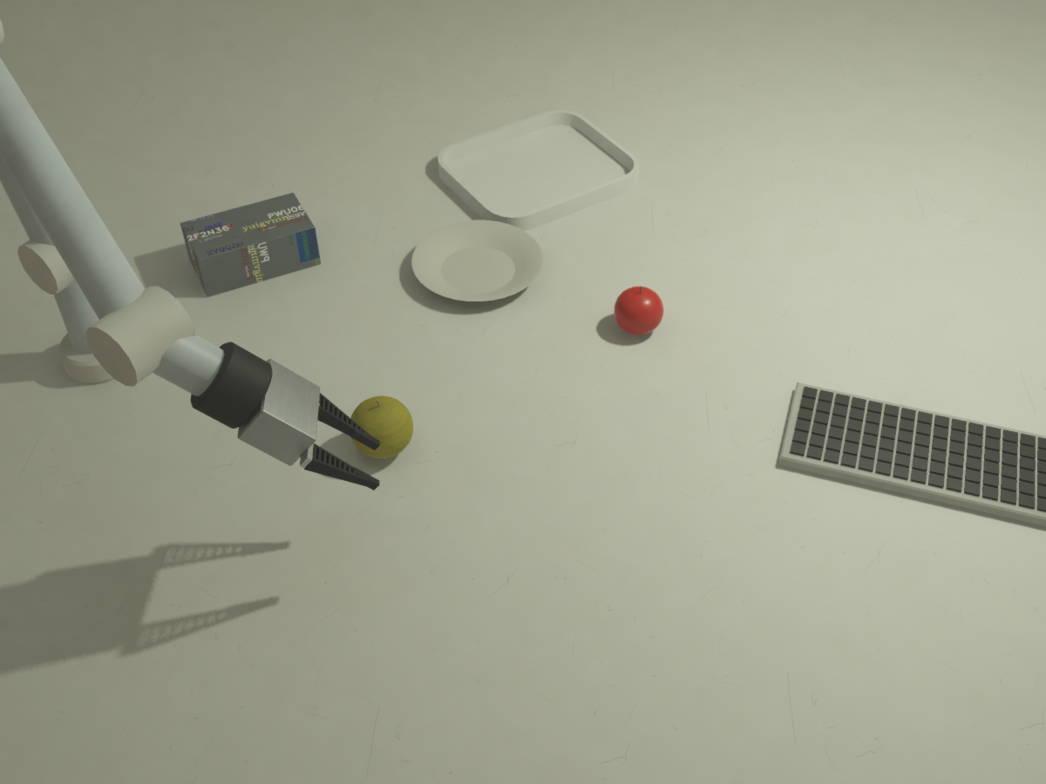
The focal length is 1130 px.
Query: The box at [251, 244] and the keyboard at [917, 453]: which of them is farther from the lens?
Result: The box.
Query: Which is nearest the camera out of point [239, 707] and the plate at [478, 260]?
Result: Point [239, 707].
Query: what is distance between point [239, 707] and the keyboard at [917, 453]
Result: Roughly 0.78 m.
